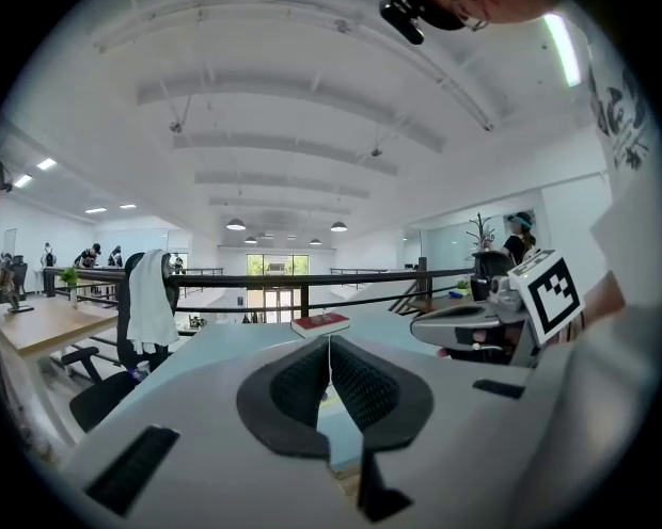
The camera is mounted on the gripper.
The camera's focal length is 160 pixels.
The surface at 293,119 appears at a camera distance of 2.34 meters.
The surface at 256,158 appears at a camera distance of 3.31 meters.
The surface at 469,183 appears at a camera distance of 2.48 meters.
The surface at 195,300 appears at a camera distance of 4.34 meters.
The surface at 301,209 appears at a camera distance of 5.69 meters.
